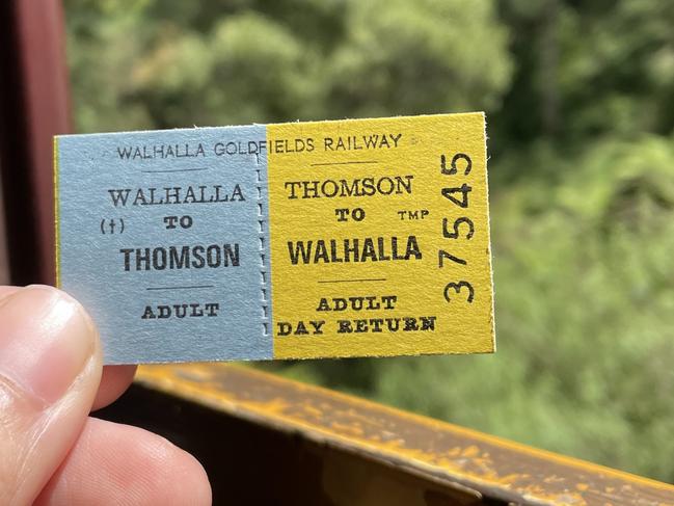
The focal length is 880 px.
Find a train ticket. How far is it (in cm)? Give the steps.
Location: (278, 238)
Edge pixels: (57, 238), (487, 238)
Apparent size = 487 − 57 = 430 px
True size ≈ 5.7 cm
Distance from the camera = focal length × true size / apparent size = 880 × 5.7 / 430 = 11.7 cm
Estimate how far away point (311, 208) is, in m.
0.116
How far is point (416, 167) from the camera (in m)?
0.116
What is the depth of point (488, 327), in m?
0.116
